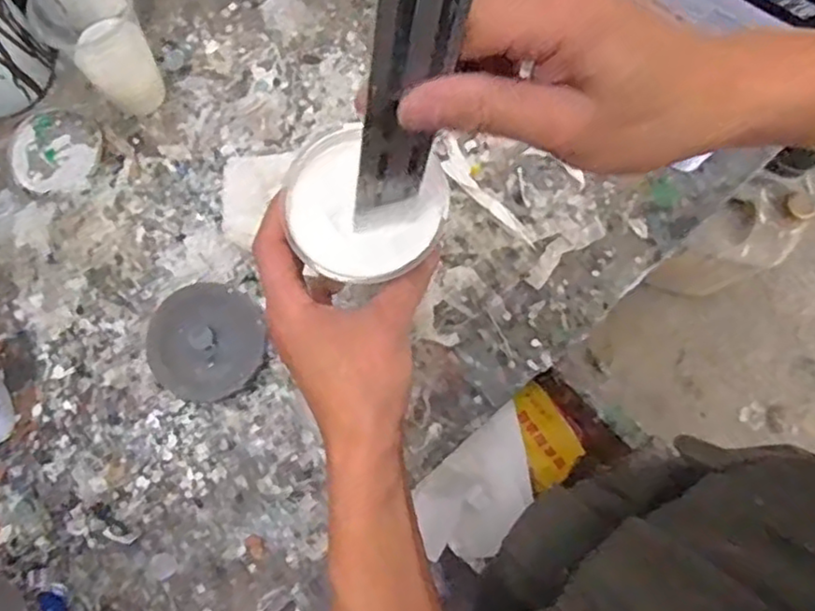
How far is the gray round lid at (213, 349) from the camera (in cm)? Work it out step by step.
Opposite edges: (145, 343), (268, 343)
True span ≈ 10.6 cm
Span in pixels = 268 - 145 = 123 px
Focal length ≈ 670 px
Depth = focal length · true span / span in pixels = 670 · 10.6 / 123 = 57.7 cm
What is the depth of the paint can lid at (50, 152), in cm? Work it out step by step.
Opposite edges: (8, 152), (102, 152)
True span ≈ 9.2 cm
Span in pixels = 102 - 8 = 94 px
Depth = focal length · true span / span in pixels = 670 · 9.2 / 94 = 65.6 cm
